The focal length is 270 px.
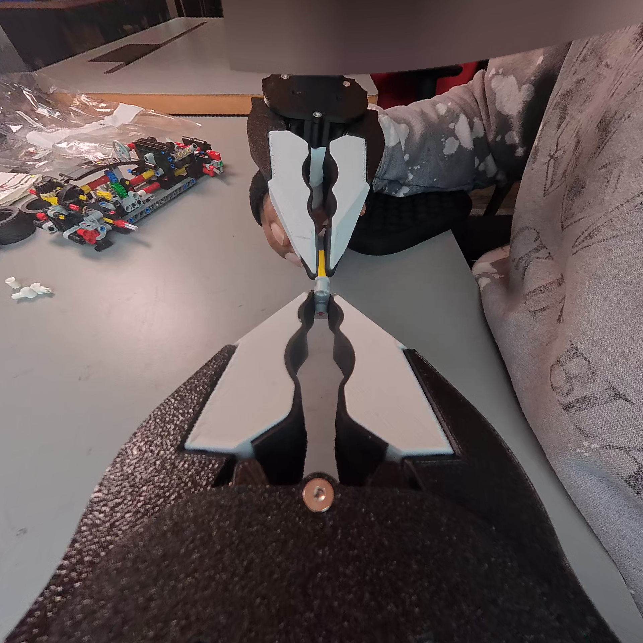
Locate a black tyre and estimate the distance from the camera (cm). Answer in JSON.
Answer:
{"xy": [12, 226], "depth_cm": 29.0}

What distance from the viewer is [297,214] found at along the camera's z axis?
156 millimetres

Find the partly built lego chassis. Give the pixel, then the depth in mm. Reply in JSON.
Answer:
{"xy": [118, 193], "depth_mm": 319}

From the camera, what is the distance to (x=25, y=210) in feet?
1.024

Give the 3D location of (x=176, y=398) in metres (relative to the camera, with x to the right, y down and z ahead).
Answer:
(-0.041, 0.022, 0.076)

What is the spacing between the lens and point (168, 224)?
0.322 meters

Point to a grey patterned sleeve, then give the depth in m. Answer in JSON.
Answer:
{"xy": [452, 139], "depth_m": 0.303}

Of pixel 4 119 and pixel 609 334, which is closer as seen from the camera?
pixel 609 334

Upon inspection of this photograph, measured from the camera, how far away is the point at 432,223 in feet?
0.977

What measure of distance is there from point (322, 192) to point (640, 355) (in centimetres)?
20.8

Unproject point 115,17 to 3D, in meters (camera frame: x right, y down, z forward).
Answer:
(-1.988, -2.938, 2.605)

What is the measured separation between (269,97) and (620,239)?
8.73 inches

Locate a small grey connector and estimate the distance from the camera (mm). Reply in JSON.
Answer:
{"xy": [320, 294], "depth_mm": 142}

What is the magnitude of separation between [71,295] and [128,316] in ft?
0.223

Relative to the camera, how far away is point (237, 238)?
30.6 cm

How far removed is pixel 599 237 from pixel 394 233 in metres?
0.159

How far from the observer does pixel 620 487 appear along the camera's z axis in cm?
13.2

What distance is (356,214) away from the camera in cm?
16.3

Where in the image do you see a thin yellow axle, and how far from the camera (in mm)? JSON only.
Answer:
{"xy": [320, 261], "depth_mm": 155}

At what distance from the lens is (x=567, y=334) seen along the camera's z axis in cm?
15.7

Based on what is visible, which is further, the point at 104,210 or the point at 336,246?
the point at 104,210

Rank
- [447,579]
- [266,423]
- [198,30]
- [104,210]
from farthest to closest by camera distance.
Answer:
[198,30]
[104,210]
[266,423]
[447,579]

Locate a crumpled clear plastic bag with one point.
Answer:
[69,128]
